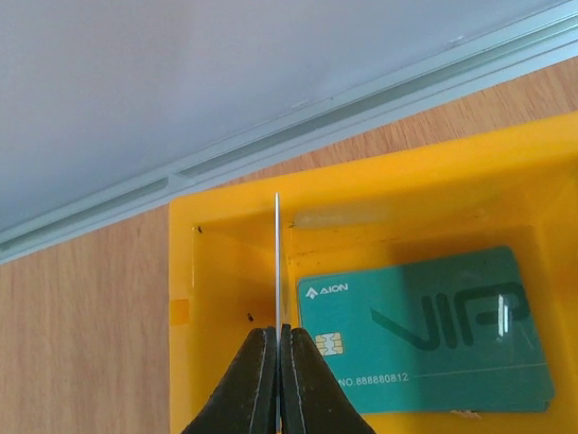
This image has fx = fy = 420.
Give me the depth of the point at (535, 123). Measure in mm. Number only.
98
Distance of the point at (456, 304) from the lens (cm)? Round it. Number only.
16
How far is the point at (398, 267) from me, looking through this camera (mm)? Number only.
168
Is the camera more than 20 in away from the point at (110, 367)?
No
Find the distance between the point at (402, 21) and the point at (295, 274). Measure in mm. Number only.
132
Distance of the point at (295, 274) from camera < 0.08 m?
No
